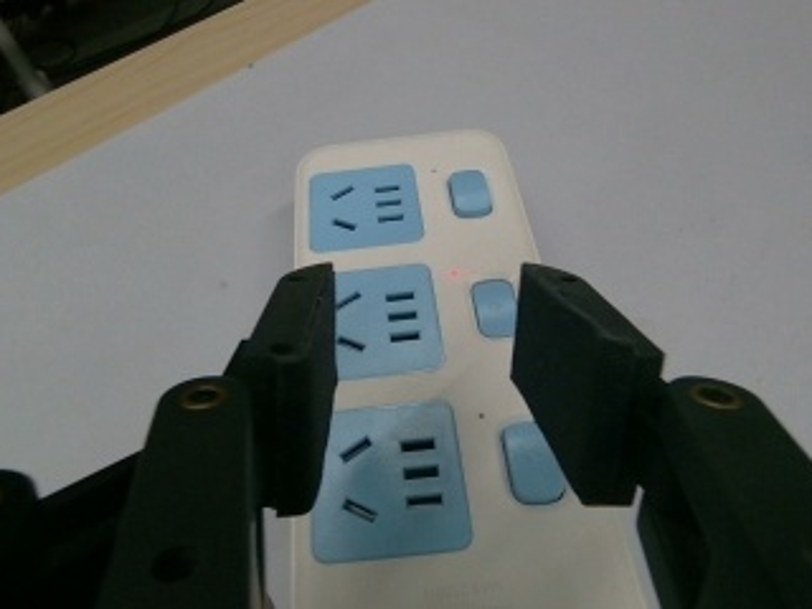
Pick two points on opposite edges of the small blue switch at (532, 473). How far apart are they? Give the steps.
True size ≈ 1.8 cm
Opposite edges: (509, 427), (548, 504)
Size in the image = sqrt((548 - 509)^2 + (504 - 427)^2) = 86 px
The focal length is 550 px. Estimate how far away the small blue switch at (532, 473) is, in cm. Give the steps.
Distance = focal length * true size / size in the image = 550 * 1.8 / 86 = 11.5 cm
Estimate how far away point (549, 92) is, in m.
0.240
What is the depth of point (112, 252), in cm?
20.9
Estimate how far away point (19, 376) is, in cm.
18.1
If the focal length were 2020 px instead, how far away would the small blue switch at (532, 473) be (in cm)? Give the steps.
Distance = focal length * true size / size in the image = 2020 * 1.8 / 86 = 42.3 cm
